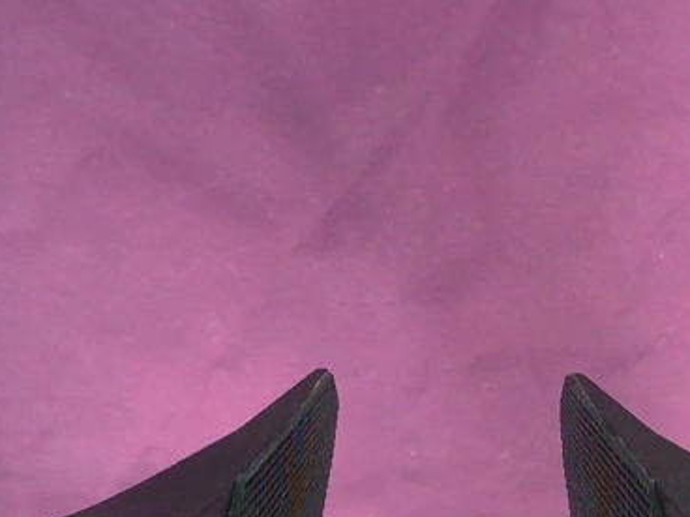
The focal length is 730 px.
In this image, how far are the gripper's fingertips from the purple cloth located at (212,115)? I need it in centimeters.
12.7 cm.
